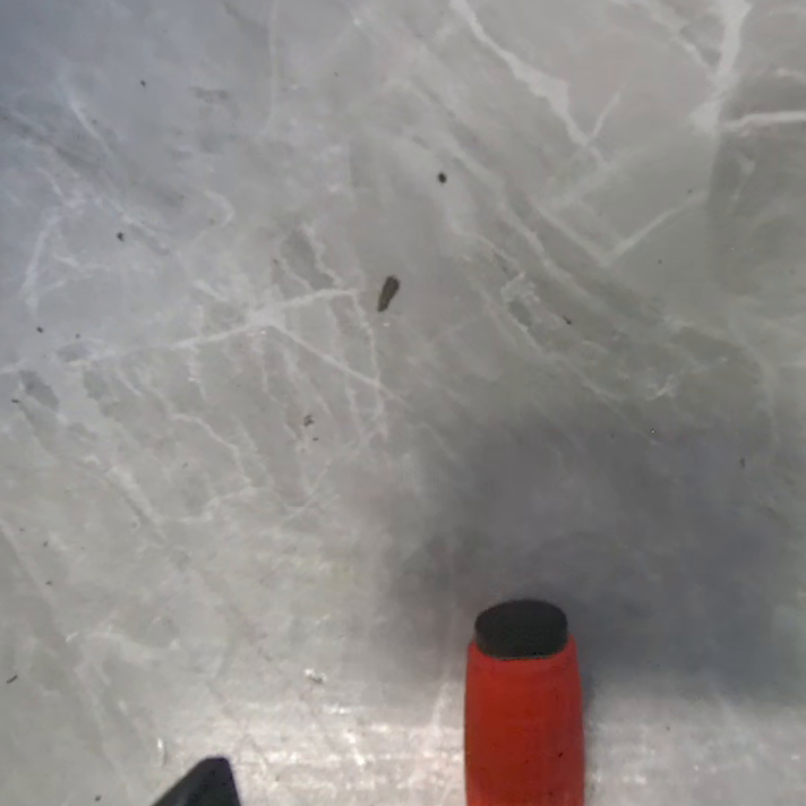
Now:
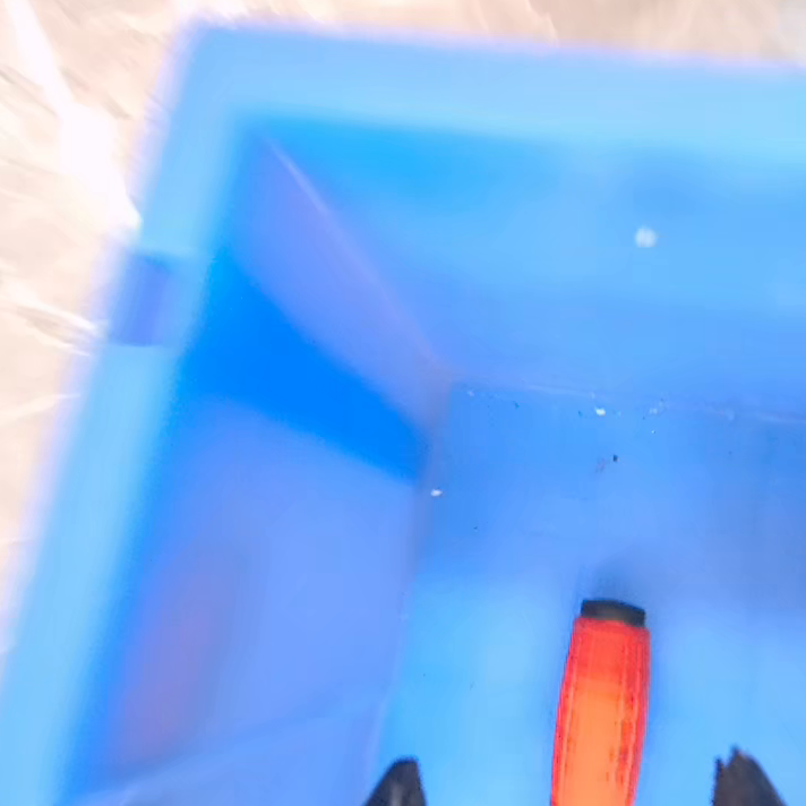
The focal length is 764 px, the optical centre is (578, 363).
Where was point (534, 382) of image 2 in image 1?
out of view
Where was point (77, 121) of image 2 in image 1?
out of view
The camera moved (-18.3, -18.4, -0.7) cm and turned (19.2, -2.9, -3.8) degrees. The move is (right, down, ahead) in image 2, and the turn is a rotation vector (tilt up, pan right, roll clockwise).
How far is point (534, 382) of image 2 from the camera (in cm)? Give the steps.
Match in image 1: out of view, so can't triangulate
Depth by eye ≈ 19.5 cm
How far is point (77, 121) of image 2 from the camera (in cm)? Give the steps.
Match in image 1: out of view, so can't triangulate
Depth by eye ≈ 23.6 cm
